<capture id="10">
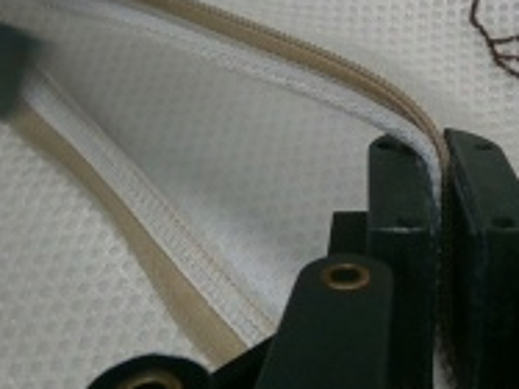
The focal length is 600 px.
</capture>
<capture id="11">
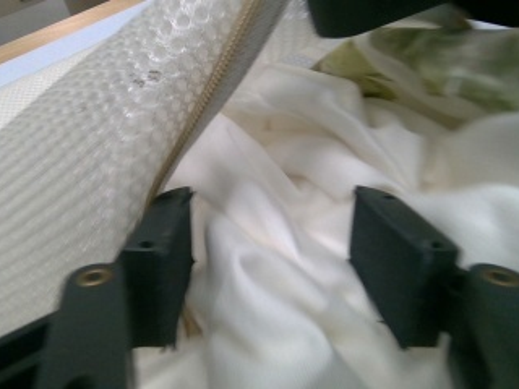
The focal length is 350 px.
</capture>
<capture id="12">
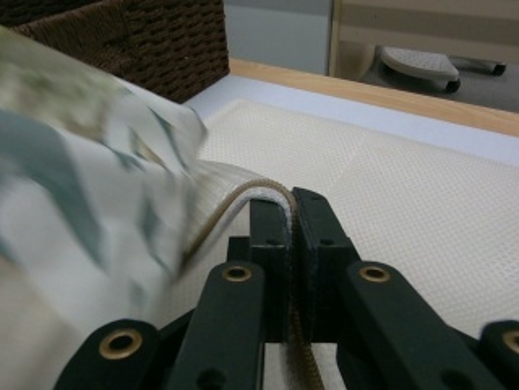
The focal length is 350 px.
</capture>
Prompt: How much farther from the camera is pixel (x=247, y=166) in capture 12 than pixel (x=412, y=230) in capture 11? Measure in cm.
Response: 21.5 cm

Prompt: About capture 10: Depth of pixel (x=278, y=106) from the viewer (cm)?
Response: 14.9 cm

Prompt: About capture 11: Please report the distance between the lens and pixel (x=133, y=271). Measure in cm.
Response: 6.8 cm

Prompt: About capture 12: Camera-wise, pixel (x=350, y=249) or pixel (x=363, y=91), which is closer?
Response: pixel (x=350, y=249)

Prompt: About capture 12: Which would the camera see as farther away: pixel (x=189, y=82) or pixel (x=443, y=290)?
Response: pixel (x=189, y=82)

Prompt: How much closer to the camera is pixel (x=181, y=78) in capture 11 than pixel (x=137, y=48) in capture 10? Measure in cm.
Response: 7.7 cm

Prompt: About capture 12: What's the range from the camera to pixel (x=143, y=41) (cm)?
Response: 32.0 cm

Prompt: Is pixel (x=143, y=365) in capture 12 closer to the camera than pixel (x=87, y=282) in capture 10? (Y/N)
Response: Y

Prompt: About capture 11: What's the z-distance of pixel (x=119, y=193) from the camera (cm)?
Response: 9.2 cm

